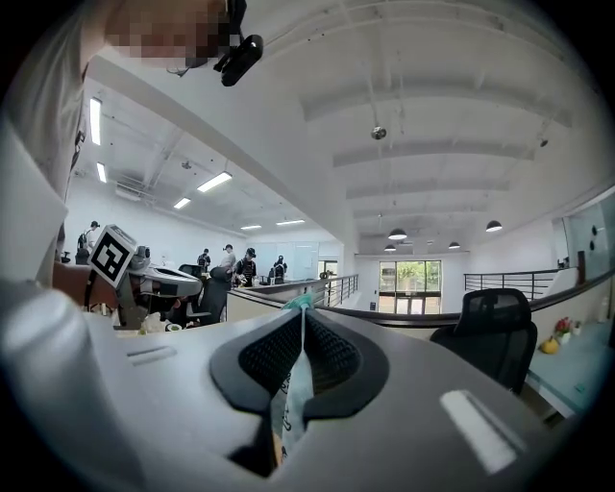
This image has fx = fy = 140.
From the camera, how far is the point at (246, 202)?
(A) 258 centimeters
(B) 1091 centimeters
(C) 126 centimeters
(D) 531 centimeters
(D) 531 centimeters
How much extra depth does the point at (179, 248) have over the point at (247, 143)?
(A) 223 centimeters
(B) 561 centimeters
(C) 354 centimeters
(D) 889 centimeters
(C) 354 centimeters
camera to the point at (331, 114) longer than camera to the point at (387, 213)?
(A) No
(B) Yes
(A) No
As seen in the photo, which lies farther from the camera: the point at (285, 286) or the point at (432, 267)?
(A) the point at (432, 267)
(B) the point at (285, 286)
(A) the point at (432, 267)
How far would I have to move to get from the point at (387, 213) to the point at (432, 267) in a straight line?
(A) 50 centimeters
(B) 98 centimeters
(C) 191 centimeters
(D) 372 centimeters
(D) 372 centimeters
